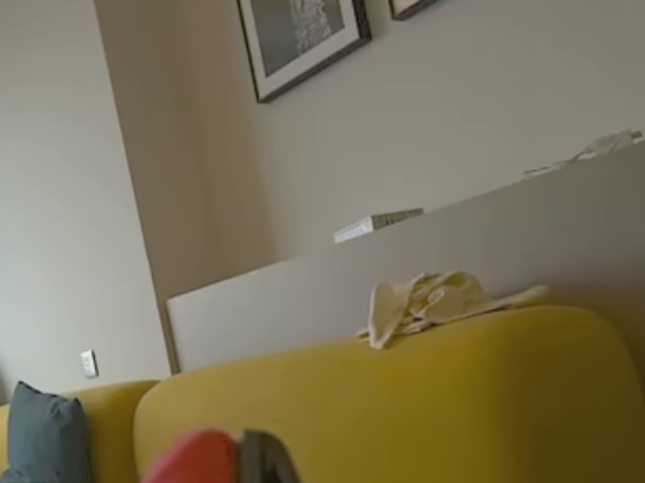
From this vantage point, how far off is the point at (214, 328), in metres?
2.00 meters
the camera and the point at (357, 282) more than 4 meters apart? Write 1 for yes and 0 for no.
0
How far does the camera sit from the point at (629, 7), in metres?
1.53 meters
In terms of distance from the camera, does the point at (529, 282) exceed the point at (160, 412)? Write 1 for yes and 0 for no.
0
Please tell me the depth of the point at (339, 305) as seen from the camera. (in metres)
1.67 meters
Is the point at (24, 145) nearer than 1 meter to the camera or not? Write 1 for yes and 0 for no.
0
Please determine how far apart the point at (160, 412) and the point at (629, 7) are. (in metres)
1.18 meters
